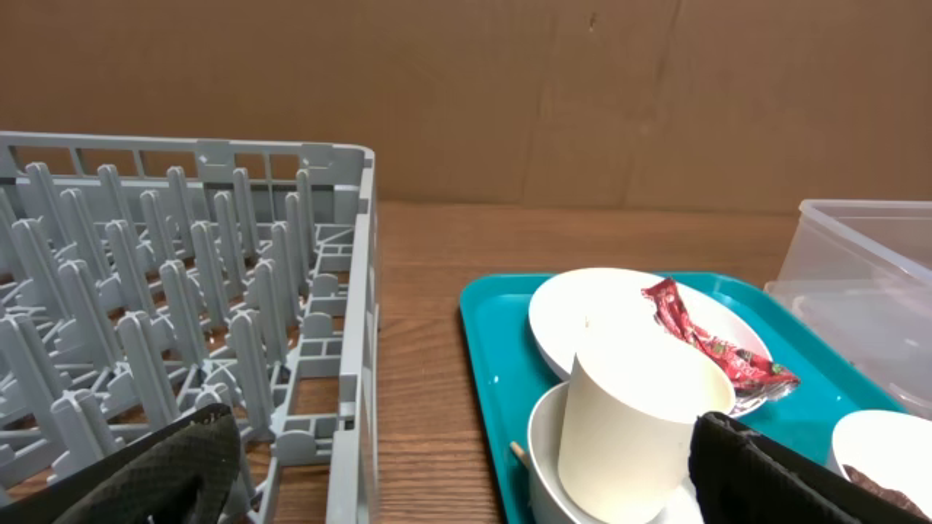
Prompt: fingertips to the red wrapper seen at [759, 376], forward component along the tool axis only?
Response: Looking down the gripper's axis, the fingertips are behind the red wrapper seen at [759, 376] by 18.9 cm.

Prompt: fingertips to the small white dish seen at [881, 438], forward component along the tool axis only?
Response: Looking down the gripper's axis, the fingertips are behind the small white dish seen at [881, 438] by 12.8 cm.

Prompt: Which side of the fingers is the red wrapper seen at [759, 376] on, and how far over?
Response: The lateral shift required before the jaws line up with the red wrapper seen at [759, 376] is 20.3 cm to the right.

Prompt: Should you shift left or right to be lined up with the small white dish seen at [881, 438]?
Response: From the hand's current position, the small white dish seen at [881, 438] is to the right.

